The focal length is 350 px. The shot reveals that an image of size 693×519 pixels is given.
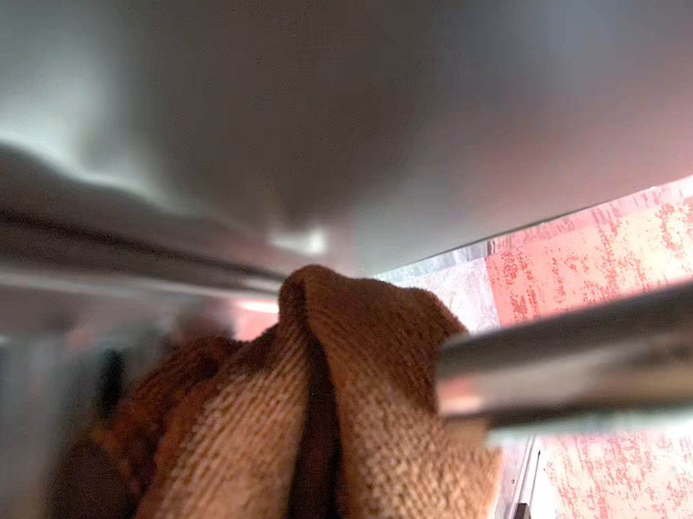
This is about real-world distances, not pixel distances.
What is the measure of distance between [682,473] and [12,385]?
729 mm

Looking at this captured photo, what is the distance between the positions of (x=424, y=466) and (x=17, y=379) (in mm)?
64

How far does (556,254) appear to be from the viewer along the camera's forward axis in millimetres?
562

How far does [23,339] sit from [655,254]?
673 millimetres

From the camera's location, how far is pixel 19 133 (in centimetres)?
5.0

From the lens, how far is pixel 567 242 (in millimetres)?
553

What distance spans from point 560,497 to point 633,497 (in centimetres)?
10.7

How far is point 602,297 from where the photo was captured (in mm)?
520

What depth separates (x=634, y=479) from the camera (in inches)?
19.06

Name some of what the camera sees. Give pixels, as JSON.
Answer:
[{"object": "brown cloth", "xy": [329, 423]}]

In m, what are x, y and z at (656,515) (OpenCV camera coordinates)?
(0.472, 0.366, 0.466)

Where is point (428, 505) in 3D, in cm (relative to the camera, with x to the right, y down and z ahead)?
(1.1, 3.1, 4.6)

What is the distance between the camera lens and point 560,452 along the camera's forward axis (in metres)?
0.544

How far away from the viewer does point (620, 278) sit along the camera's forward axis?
0.508m

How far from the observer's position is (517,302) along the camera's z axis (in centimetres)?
59.1
